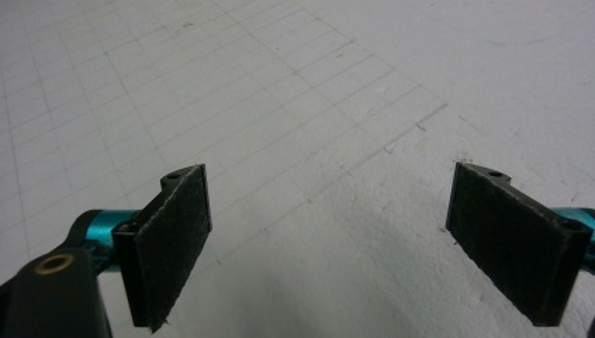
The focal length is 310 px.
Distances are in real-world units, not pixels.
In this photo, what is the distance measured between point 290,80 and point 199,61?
70 millimetres

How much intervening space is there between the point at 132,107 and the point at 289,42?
11.1 cm

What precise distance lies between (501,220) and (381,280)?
55 millimetres

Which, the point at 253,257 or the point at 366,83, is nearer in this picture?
the point at 253,257

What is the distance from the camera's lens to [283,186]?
14.7 cm

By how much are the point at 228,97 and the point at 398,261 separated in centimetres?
13.2

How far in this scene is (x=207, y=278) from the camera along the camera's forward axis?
0.411 feet

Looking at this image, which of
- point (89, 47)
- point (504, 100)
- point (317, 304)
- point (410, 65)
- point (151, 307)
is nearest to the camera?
point (151, 307)

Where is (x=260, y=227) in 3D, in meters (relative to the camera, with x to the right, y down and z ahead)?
(-0.016, 0.026, 0.136)

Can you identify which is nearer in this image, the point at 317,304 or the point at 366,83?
the point at 317,304

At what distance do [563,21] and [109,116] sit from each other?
0.964ft

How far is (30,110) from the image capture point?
7.87 inches

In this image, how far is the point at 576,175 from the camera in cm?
13.5

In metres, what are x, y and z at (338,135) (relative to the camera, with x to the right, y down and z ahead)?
(0.021, -0.017, 0.161)

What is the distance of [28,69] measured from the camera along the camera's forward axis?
228mm

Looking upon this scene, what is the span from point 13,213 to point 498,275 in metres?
0.211

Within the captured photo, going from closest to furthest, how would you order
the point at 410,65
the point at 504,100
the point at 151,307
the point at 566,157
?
1. the point at 151,307
2. the point at 566,157
3. the point at 504,100
4. the point at 410,65

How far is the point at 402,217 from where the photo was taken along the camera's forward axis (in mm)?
132

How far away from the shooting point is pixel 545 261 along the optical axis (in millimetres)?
64

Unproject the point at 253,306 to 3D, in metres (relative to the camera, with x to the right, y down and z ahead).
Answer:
(-0.017, 0.053, 0.117)

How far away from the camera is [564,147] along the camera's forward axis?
0.144 meters

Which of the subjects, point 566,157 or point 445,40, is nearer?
point 566,157

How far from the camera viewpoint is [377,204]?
0.448ft
